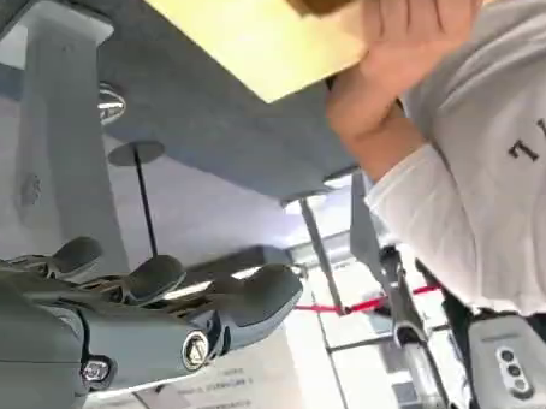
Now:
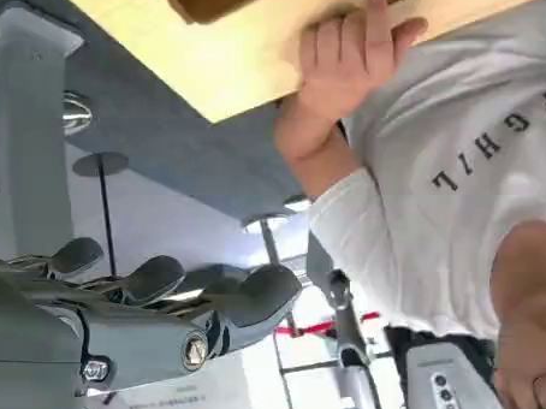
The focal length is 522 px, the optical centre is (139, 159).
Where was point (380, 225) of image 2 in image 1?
[451, 201]
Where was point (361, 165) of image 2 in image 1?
[425, 140]
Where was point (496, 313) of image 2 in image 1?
out of view
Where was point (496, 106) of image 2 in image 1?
out of view
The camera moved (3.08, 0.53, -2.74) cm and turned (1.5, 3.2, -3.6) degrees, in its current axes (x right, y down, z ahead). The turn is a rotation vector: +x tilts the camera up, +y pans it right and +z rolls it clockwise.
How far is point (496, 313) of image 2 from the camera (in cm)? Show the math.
Same point in image 1: out of view, so can't triangulate
Depth ≈ 64.3 cm
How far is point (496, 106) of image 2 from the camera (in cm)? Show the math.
Same point in image 1: out of view, so can't triangulate
Depth ≈ 73.7 cm
